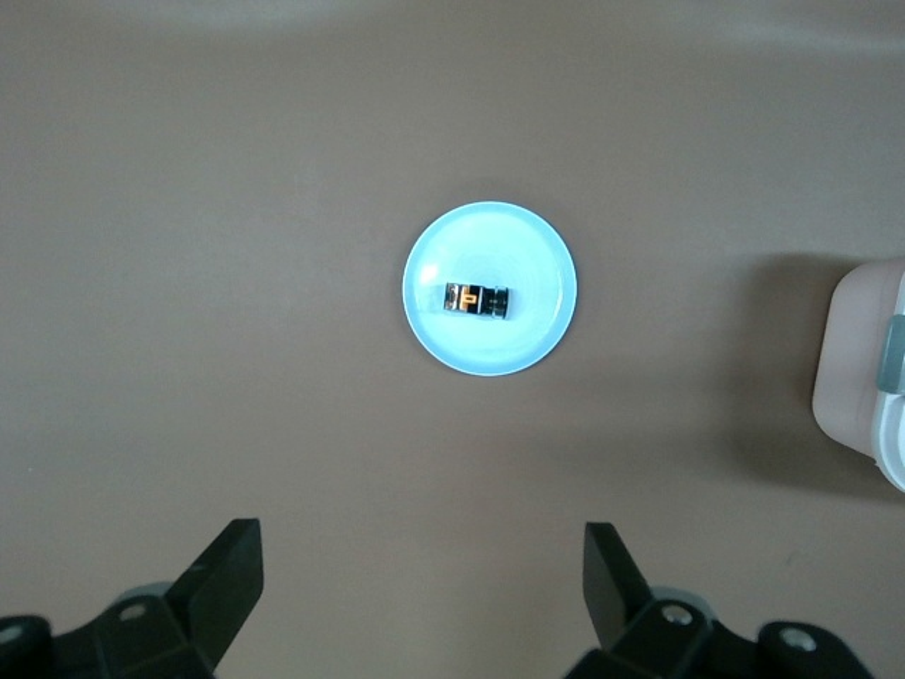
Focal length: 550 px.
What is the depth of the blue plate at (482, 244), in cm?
59.1
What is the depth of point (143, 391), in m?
0.628
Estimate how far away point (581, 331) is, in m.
0.606
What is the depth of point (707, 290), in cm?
59.8
